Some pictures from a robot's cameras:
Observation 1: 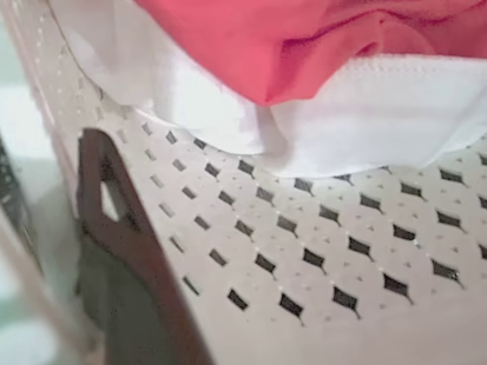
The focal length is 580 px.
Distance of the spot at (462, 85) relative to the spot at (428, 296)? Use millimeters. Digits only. 56
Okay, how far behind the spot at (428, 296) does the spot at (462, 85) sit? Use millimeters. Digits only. 22
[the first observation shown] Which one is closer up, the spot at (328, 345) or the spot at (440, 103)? spot at (328, 345)
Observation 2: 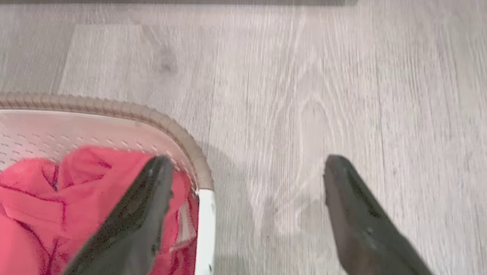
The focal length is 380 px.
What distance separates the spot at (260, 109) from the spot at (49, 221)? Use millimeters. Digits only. 224
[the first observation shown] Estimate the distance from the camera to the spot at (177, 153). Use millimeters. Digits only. 164
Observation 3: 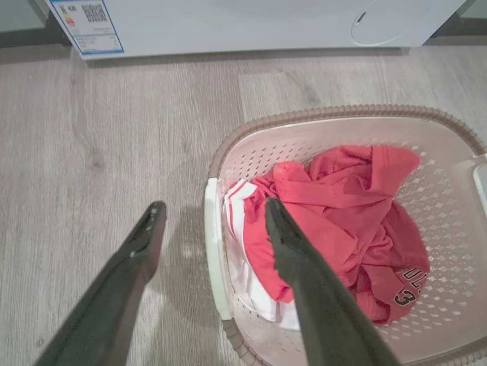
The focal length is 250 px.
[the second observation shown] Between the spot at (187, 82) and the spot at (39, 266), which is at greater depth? spot at (187, 82)
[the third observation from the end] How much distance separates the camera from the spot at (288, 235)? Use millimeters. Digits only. 154
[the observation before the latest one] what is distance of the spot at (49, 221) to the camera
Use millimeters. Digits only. 307
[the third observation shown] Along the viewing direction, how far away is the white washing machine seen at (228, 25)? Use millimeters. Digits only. 353
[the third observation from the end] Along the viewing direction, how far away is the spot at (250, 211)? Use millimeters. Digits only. 158
